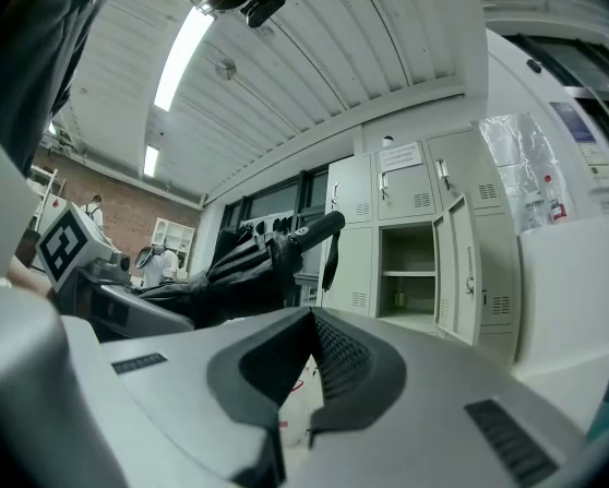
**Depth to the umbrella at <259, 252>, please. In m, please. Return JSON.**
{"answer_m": 0.16}

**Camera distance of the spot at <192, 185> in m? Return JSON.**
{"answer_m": 3.57}

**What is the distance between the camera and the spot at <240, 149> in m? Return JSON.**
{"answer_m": 2.37}

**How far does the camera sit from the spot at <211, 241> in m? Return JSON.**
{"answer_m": 3.58}

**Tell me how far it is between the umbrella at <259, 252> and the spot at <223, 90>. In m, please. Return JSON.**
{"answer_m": 2.26}

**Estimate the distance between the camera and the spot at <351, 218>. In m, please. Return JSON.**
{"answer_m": 0.84}

